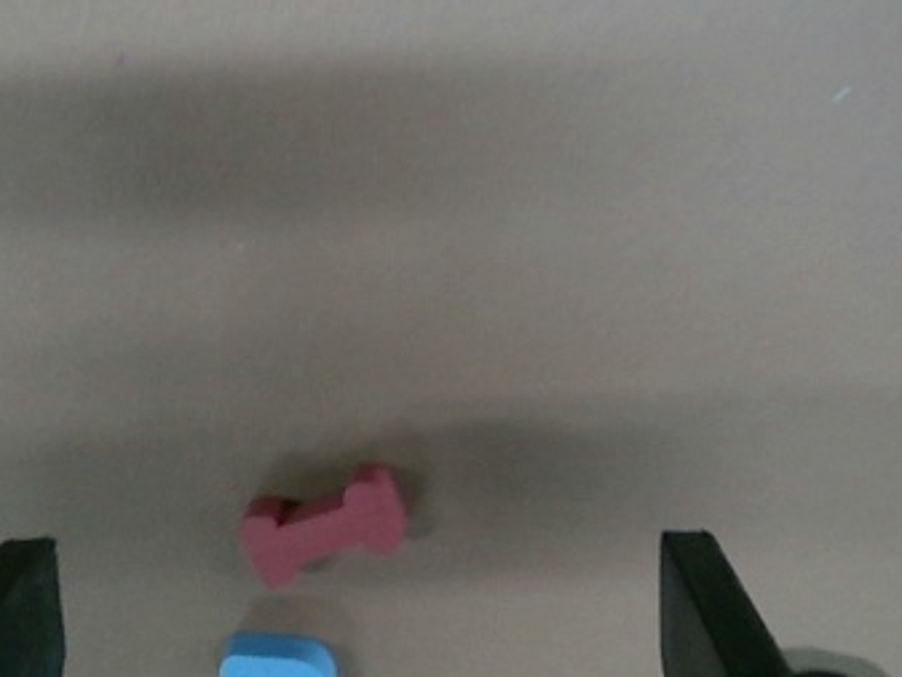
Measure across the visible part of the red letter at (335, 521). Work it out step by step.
Real size ≈ 3.4 cm
Edge pixels: (244, 550), (400, 502)
Size in pixels = √((400 − 244)² + (550 − 502)²) = 163 px
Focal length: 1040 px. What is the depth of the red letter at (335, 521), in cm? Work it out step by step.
Depth = focal length × real size / size in pixels = 1040 × 3.4 / 163 = 21.7 cm
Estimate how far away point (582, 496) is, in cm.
21.3
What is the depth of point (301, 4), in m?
0.19
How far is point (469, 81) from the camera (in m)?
0.20
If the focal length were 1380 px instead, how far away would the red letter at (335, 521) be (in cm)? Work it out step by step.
Depth = focal length × real size / size in pixels = 1380 × 3.4 / 163 = 28.8 cm
